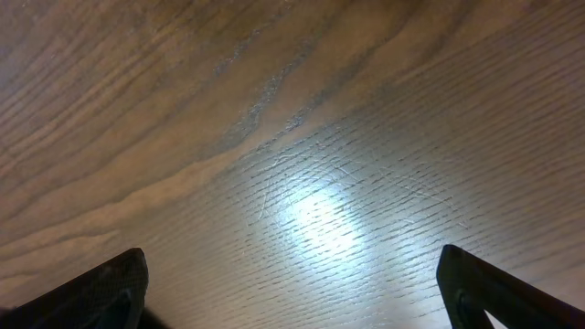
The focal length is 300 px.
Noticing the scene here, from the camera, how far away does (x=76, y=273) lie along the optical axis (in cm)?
24.7

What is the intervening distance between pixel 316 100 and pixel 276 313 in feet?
0.560

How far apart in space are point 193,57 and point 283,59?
0.051 m

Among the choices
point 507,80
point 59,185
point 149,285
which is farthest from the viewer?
point 149,285

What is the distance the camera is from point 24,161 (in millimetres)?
208

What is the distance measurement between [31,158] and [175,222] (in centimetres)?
11.0

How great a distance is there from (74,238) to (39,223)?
0.029m

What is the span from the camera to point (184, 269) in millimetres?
229

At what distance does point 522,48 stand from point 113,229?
0.919 ft

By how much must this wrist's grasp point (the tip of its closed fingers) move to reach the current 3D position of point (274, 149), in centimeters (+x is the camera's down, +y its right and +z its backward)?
(-4.3, -0.9, -8.6)

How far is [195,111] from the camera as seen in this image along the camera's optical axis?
17.7 cm

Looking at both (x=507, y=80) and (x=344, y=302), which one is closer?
(x=507, y=80)

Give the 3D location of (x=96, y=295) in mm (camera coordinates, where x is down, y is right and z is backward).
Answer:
(33, -48, -72)

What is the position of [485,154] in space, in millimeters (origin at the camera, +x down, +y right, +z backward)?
(-5, 110, -165)

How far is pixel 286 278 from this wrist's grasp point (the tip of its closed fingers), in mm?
134

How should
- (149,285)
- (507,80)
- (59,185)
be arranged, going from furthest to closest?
(149,285) → (59,185) → (507,80)

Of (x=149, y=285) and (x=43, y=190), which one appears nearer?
(x=43, y=190)

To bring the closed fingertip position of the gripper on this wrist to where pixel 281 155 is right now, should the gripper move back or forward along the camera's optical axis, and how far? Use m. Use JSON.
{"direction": "forward", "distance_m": 0.087}

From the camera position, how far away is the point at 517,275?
0.192 m

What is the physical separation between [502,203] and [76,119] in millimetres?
270

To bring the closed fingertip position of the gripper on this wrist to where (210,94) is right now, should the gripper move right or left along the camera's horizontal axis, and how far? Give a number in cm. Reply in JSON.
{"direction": "left", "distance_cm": 4.6}

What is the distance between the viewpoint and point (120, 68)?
0.173 metres

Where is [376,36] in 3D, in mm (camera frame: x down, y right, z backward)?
(-64, 44, -149)

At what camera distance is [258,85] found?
0.167 metres

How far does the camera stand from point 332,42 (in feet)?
0.503

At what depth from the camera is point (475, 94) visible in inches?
6.05

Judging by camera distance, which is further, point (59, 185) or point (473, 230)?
point (59, 185)
